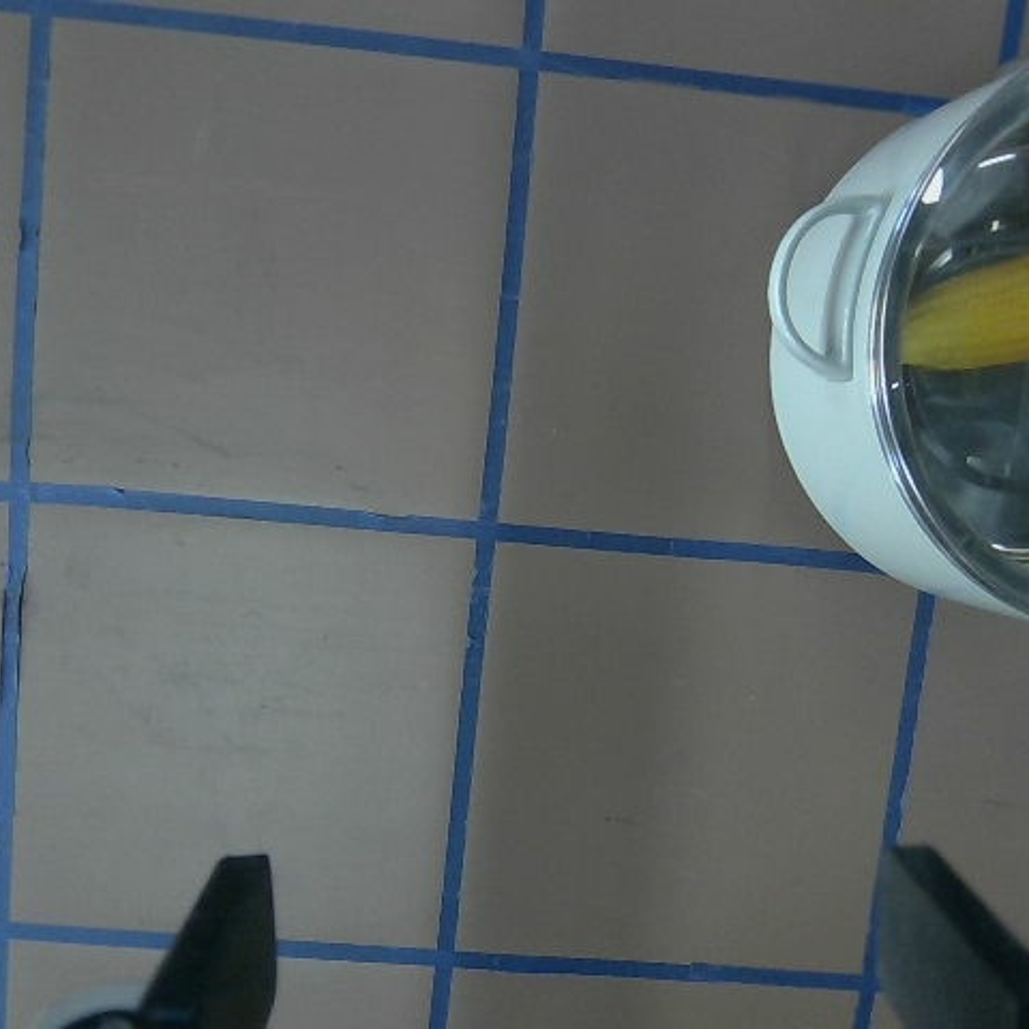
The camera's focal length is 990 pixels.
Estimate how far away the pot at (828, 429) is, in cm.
40.2
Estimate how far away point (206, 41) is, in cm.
48.9
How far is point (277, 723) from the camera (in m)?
0.53
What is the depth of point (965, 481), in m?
0.48
